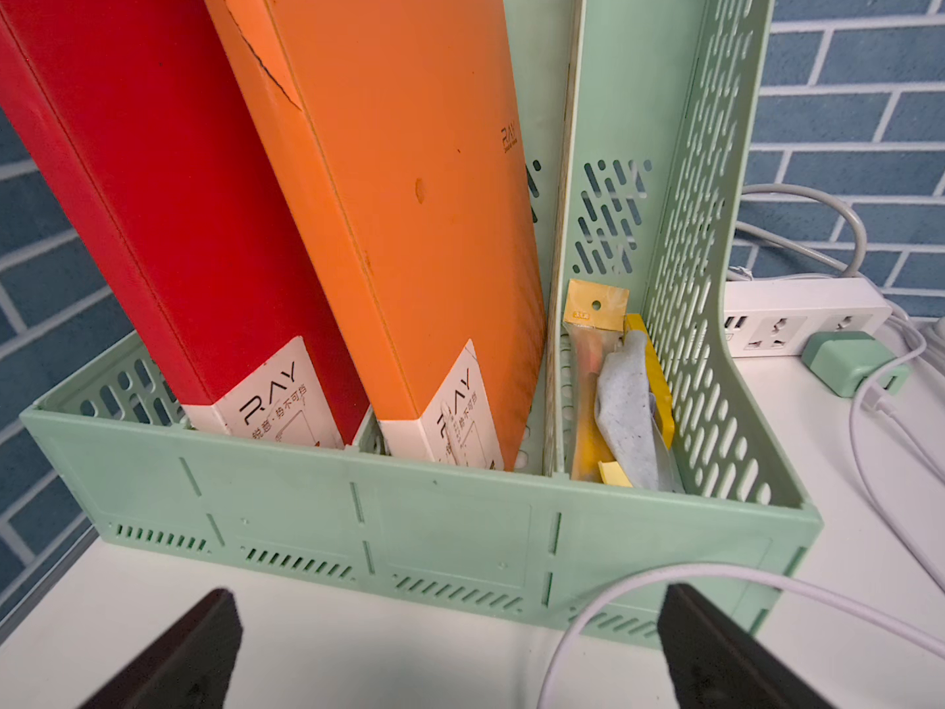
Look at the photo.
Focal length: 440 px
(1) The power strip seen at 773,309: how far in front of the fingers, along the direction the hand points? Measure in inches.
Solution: around 9.3 in
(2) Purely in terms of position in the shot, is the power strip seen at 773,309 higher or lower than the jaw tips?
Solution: higher
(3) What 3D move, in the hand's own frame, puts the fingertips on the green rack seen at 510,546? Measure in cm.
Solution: right by 2.4 cm, down by 5.9 cm and forward by 6.1 cm
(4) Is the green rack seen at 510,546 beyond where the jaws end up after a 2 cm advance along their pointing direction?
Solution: yes
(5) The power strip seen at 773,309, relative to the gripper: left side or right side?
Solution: right
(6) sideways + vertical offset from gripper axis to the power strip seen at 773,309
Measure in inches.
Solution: right by 9.4 in and down by 1.5 in
